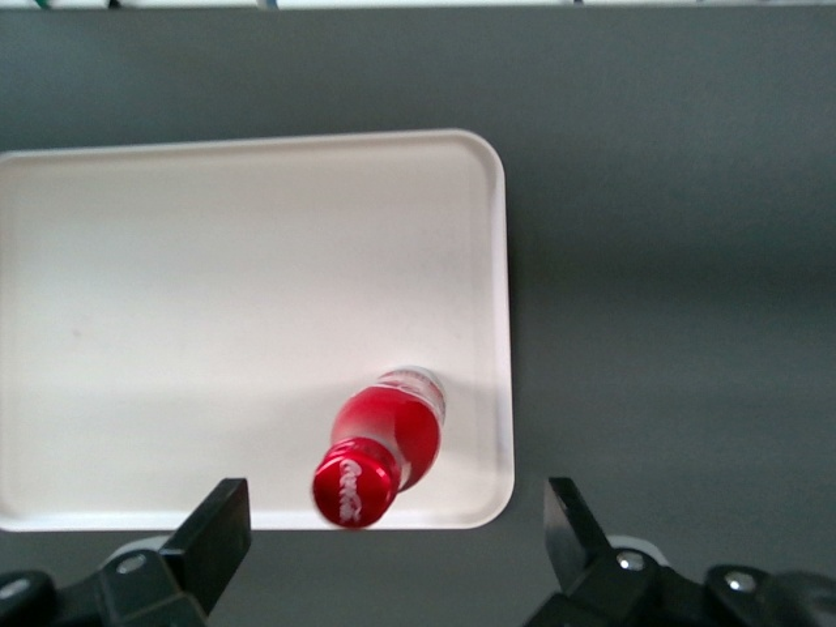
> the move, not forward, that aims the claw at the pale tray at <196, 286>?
left: 15.3 centimeters, up: 4.6 centimeters
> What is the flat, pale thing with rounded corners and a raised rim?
A tray
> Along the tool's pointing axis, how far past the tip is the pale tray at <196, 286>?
21.0 centimeters
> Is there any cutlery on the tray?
No, there isn't.
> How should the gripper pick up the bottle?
Close the jaws gently around the middle of its body so it isn't crushed and doesn't slip.
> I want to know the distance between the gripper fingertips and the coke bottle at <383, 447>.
4.4 centimeters
